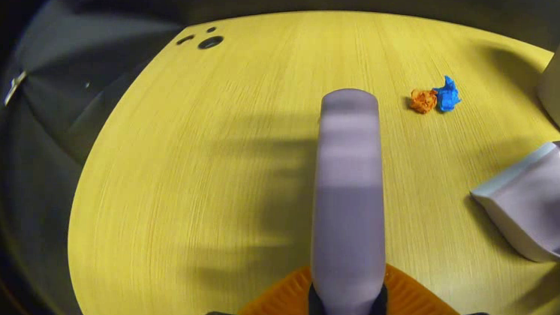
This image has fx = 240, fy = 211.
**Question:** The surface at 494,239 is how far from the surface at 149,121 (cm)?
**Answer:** 47.6 centimetres or so.

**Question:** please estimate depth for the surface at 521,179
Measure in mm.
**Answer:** 170 millimetres from the camera.

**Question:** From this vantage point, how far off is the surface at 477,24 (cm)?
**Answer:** Depth: 34.1 centimetres.

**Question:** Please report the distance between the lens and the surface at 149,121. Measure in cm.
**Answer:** Somewhere near 33.1 centimetres.

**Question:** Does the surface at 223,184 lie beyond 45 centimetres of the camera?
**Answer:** No

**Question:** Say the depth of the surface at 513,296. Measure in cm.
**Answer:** It's roughly 11.1 centimetres from the lens.

